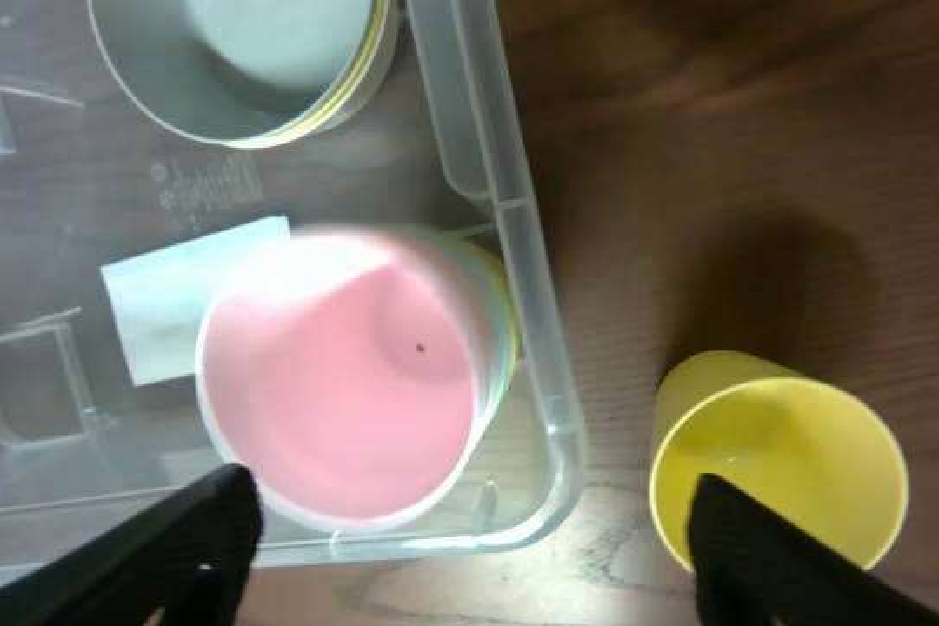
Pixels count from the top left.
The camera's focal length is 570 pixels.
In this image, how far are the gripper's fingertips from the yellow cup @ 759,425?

20.9 centimeters

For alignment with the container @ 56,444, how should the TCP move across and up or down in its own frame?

left: 26.1 centimeters, down: 15.3 centimeters

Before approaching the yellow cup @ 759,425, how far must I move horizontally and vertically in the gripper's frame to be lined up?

right: 13.2 centimeters, down: 8.2 centimeters

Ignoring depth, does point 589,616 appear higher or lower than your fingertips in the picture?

lower

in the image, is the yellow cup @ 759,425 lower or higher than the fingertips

higher

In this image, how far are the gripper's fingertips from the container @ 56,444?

37.1 centimeters

